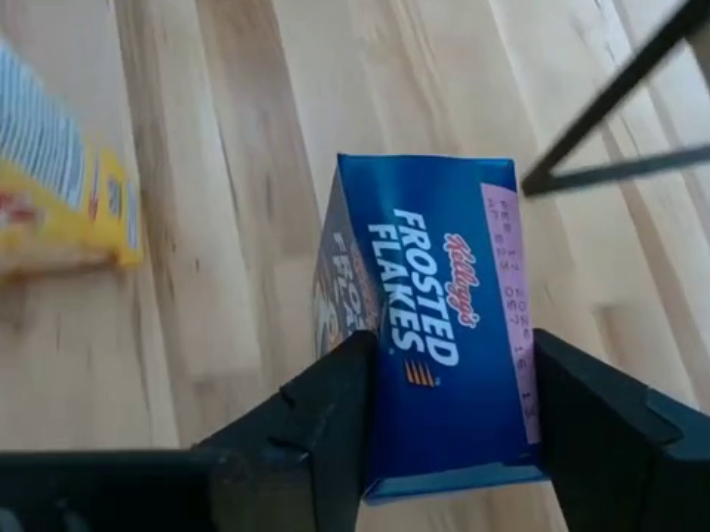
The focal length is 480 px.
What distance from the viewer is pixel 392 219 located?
9.9 cm

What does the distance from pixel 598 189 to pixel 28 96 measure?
10.72 inches

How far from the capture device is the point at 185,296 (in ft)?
0.830

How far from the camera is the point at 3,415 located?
0.780ft

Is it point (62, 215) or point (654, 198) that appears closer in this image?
point (62, 215)

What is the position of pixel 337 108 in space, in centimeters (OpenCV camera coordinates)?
(-0.9, -9.1, 28.1)

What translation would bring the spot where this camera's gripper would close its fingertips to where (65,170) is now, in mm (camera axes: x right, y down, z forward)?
(-126, -53, 77)

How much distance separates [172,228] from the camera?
26.1 centimetres

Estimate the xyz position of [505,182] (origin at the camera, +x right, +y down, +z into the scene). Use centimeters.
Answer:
(3.4, -1.9, 10.5)

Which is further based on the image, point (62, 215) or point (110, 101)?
point (110, 101)

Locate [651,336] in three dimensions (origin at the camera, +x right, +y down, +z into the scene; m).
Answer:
(0.168, 0.040, 0.254)

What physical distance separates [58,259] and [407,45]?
8.70 inches

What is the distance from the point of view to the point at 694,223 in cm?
27.1

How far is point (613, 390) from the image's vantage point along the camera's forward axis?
6.9cm

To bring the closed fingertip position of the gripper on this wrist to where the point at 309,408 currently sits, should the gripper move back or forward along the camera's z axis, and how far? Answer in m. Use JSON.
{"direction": "back", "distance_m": 0.037}

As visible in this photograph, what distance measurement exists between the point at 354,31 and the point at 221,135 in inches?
4.08

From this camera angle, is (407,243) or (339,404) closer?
(339,404)

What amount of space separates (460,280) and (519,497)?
0.622ft

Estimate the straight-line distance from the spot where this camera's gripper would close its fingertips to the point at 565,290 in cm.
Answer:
17.9

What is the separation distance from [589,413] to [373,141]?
0.229 metres

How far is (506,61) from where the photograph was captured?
29.3 centimetres

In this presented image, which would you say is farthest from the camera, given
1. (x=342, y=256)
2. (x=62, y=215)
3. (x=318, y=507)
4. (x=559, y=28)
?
(x=559, y=28)

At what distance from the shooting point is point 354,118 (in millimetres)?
280

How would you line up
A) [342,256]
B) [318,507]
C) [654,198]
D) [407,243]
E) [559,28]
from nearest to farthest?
[318,507] → [407,243] → [342,256] → [654,198] → [559,28]

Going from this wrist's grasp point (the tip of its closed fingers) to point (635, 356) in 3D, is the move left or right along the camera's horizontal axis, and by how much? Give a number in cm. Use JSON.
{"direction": "right", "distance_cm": 13.3}

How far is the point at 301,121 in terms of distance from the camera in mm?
278

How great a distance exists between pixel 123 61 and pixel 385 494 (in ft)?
0.935
